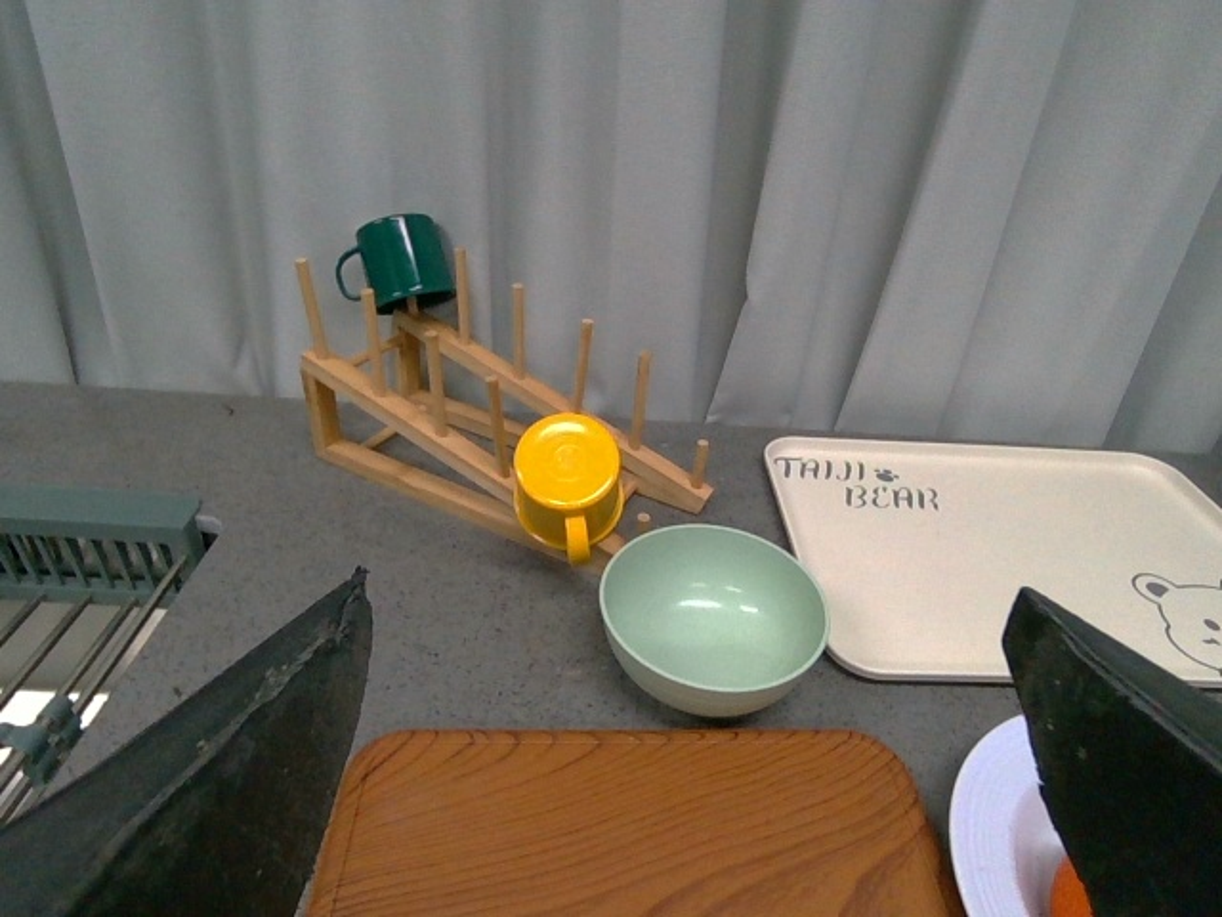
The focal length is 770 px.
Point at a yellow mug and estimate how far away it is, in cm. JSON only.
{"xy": [566, 459], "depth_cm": 47.8}
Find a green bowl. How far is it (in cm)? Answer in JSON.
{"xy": [715, 619], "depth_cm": 50.2}
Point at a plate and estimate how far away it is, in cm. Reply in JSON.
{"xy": [1007, 851], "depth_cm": 36.1}
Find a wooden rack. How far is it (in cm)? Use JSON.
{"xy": [413, 409], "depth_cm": 57.9}
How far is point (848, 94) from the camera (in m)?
0.570
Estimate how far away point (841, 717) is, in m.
0.458
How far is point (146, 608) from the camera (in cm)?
53.9
